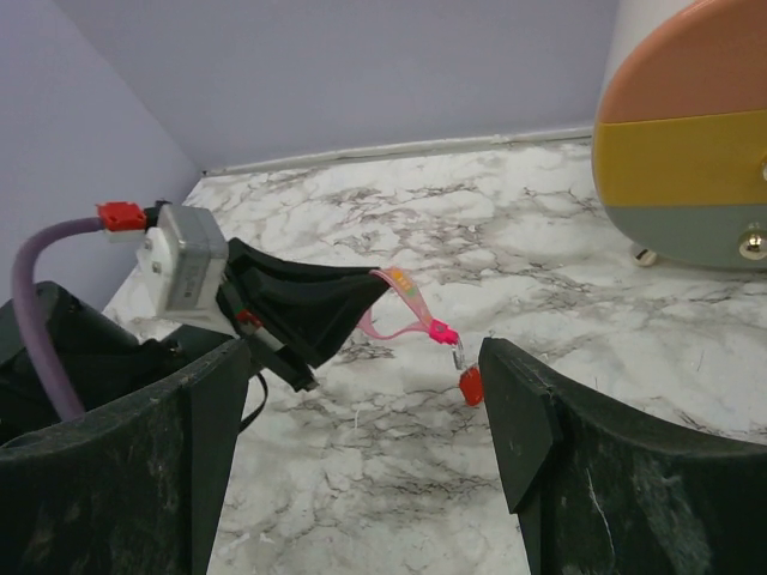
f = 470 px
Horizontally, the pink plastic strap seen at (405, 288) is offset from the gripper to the right.
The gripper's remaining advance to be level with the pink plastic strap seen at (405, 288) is 0.140 metres.
